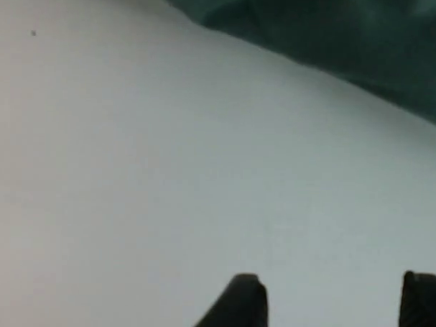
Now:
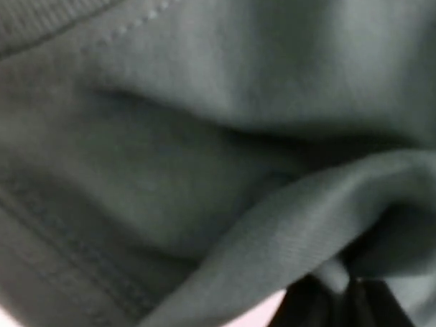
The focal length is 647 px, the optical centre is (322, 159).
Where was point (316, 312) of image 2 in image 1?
on the gripper
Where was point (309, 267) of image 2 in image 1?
moved
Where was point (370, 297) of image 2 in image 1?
on the gripper
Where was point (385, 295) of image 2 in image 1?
on the gripper
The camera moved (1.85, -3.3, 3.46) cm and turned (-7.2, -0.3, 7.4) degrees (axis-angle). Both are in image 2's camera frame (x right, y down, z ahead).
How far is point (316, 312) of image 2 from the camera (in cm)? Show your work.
Same point in image 1: it moves with the camera, so can't triangulate
Depth by eye ≈ 9.9 cm
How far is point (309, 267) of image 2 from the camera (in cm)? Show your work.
Same point in image 1: it moved, so can't triangulate
Depth by eye ≈ 10.4 cm
